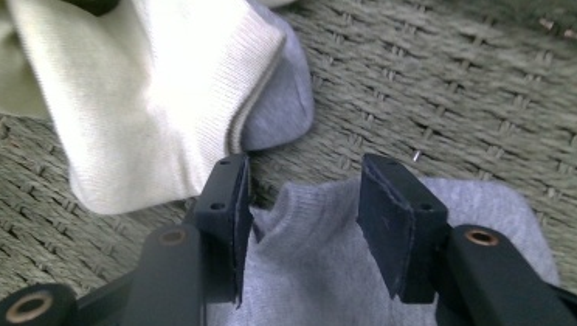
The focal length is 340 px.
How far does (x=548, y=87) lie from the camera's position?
136mm

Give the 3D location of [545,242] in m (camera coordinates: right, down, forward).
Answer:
(0.091, 0.028, 0.123)

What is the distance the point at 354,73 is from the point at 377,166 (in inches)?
2.69

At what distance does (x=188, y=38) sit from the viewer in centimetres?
11.6

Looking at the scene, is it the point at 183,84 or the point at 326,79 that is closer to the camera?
the point at 183,84

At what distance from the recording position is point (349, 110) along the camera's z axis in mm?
146

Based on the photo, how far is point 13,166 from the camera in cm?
16.4

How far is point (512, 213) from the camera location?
11.3 centimetres

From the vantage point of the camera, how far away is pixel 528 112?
0.445 feet

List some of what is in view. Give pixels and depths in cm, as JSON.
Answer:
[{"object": "flat grey knit sock", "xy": [335, 300], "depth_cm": 11.7}]

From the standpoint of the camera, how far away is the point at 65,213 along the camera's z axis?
0.157 m

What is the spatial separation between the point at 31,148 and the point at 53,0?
9.4cm

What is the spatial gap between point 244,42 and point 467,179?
100 millimetres

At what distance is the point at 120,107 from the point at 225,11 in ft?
0.166

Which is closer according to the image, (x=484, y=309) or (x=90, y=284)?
(x=484, y=309)

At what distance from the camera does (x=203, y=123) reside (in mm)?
122

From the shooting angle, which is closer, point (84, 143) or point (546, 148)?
point (84, 143)

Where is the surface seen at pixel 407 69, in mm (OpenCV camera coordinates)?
(50, -40, 144)
